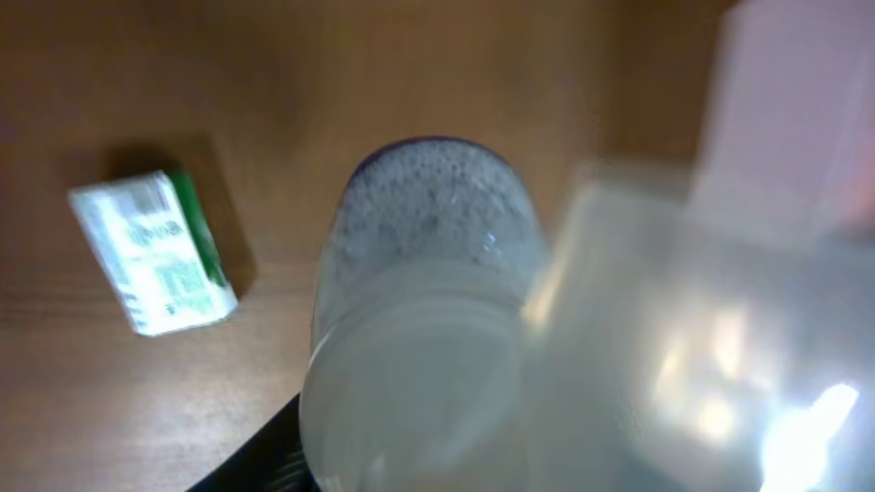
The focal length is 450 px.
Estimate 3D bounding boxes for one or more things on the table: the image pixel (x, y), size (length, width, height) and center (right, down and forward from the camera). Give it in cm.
white and green box: [151, 235]; [8.7, 5.6, 2.8]; [-15.4, 0.2, 25.2] cm

